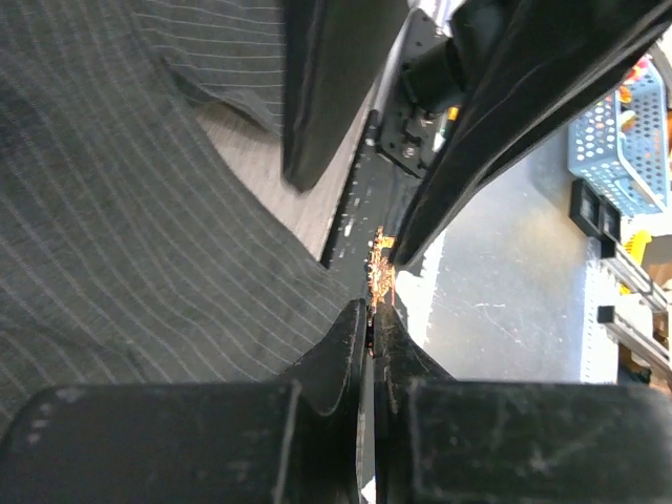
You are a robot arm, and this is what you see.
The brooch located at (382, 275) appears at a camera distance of 5.5in.
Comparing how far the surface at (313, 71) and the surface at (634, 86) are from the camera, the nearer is the surface at (313, 71).
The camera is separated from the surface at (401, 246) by 4.5in.
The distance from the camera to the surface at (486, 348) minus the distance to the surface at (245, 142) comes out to 5.6in.
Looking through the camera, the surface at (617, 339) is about 28.0in away.
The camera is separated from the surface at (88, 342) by 10.4in.
